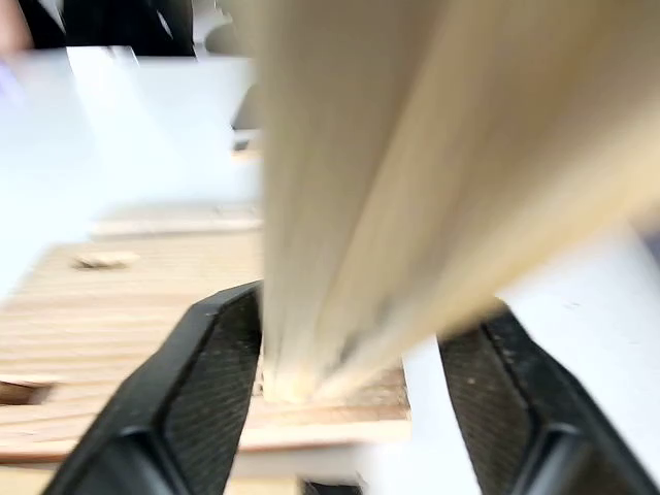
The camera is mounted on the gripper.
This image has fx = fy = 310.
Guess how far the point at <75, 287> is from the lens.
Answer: The depth is 19.1 cm.
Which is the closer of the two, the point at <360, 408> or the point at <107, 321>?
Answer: The point at <360, 408>, it seems.
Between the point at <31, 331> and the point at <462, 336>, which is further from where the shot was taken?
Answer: The point at <31, 331> sits farther back.
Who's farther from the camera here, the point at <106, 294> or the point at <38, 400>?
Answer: The point at <106, 294> is further away.
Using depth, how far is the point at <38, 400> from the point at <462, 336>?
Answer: About 19.1 cm, straight-line.
